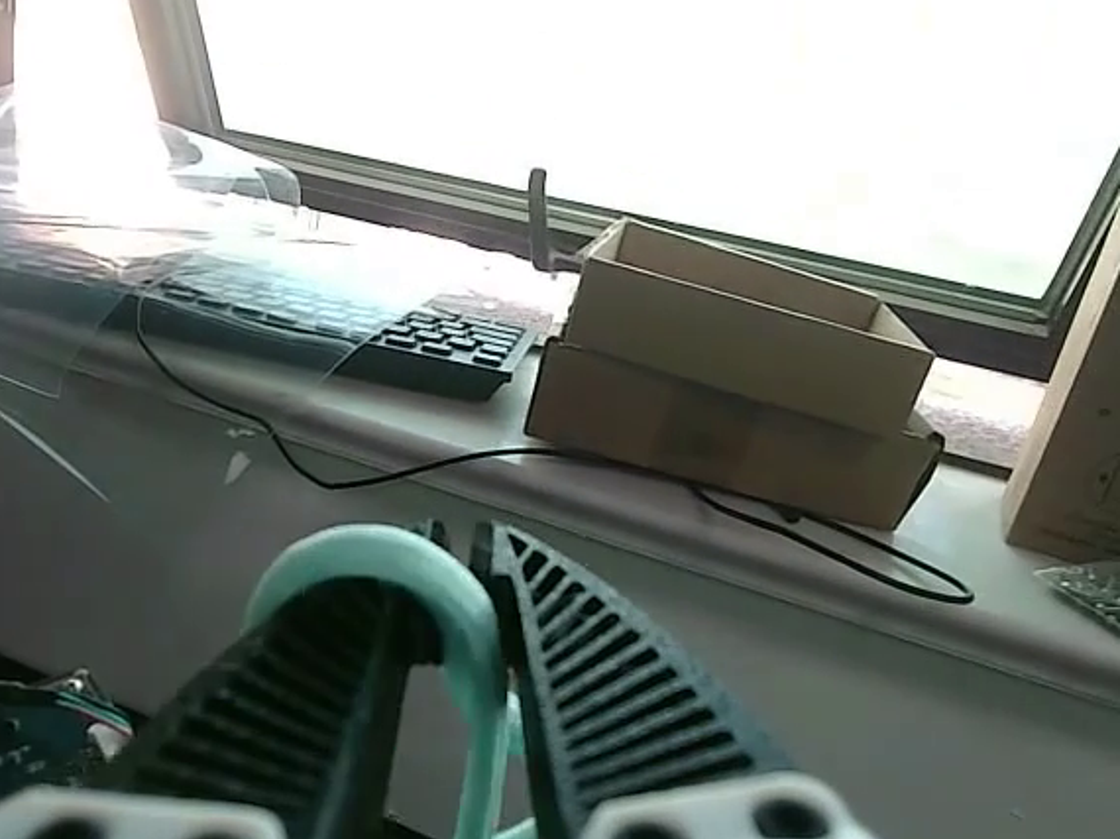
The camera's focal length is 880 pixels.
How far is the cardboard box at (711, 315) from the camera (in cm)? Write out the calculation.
Real size: about 13.3 cm
Edge pixels: (583, 276), (923, 381)
Size in pixels = sqrt((923 - 583)^2 + (381 - 276)^2) = 356 px
Depth = focal length * real size / size in pixels = 880 * 13.3 / 356 = 32.9 cm
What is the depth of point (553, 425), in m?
0.37
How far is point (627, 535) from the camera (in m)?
0.36
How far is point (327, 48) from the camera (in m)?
0.67
